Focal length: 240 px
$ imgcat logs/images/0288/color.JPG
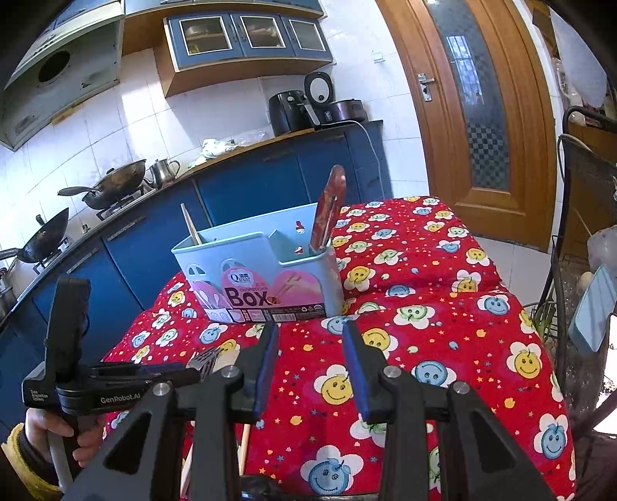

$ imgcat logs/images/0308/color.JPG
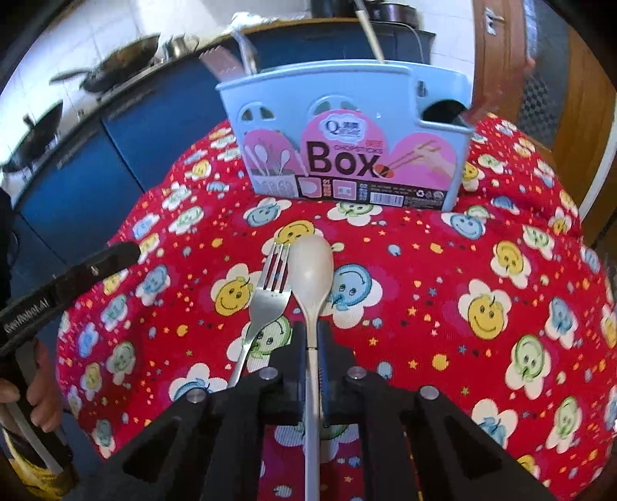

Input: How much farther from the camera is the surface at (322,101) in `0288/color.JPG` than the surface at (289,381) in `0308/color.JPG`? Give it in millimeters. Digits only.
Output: 1265
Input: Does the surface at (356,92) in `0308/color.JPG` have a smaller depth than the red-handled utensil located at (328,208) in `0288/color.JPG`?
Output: yes
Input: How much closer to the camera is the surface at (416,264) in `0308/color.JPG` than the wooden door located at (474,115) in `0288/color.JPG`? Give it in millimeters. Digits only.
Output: 716
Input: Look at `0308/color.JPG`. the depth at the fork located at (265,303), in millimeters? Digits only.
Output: 143
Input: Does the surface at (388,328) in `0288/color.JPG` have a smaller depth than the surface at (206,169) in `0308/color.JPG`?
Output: yes
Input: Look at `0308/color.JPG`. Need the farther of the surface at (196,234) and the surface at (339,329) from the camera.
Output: surface at (196,234)
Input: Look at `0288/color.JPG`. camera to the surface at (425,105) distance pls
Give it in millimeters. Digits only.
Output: 1015
